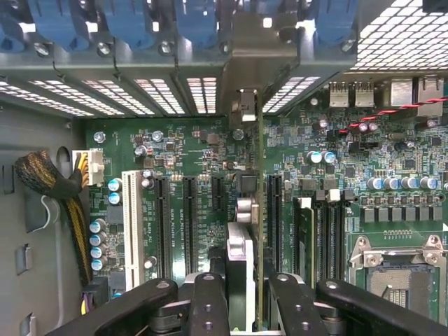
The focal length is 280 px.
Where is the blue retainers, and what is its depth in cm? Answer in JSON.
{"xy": [197, 24], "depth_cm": 8.0}
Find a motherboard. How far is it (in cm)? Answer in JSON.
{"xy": [349, 160], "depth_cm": 20.5}
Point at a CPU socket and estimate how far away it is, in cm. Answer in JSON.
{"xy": [399, 273], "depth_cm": 20.7}
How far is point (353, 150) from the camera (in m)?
0.203
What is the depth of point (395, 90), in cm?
17.6
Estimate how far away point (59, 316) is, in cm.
17.4
